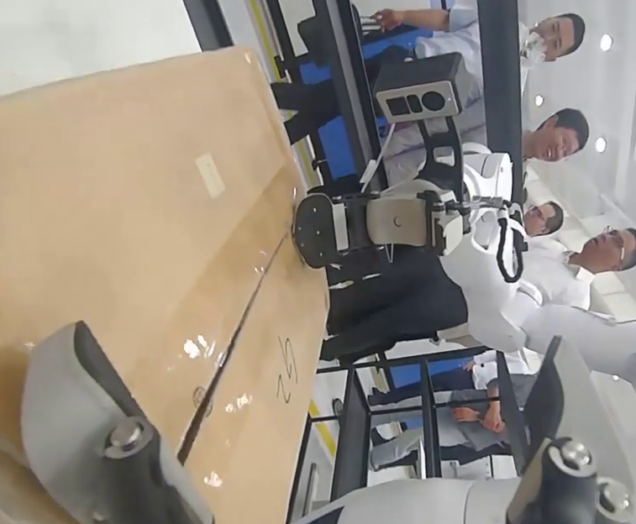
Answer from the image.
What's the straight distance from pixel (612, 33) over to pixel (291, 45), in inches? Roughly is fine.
197 inches.
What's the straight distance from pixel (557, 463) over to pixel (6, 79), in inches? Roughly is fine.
15 inches.
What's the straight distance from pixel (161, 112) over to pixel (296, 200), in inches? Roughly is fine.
7 inches.
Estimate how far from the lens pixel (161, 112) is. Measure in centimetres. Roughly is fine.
20 centimetres.
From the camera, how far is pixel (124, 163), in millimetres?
167 millimetres.
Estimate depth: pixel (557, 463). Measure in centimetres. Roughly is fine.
7 centimetres.
